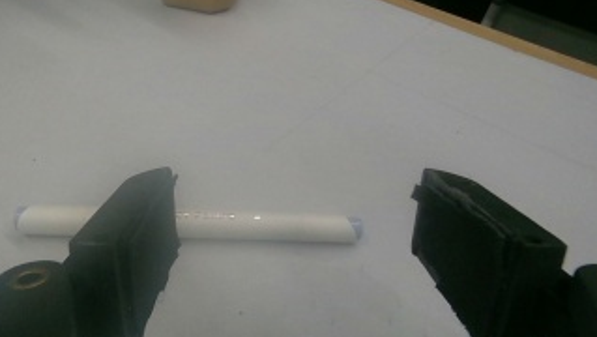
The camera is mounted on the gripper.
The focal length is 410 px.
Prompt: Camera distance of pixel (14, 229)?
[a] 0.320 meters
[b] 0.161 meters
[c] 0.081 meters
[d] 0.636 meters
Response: b

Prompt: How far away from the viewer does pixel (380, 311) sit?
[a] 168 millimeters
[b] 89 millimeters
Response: a

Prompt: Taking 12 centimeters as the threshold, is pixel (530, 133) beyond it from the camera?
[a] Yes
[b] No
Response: a

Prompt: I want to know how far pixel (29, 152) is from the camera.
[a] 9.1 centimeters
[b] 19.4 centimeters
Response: b

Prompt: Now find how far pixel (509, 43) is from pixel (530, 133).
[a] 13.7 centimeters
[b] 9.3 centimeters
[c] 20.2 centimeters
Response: c

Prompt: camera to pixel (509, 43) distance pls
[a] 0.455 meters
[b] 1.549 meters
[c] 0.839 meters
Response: a

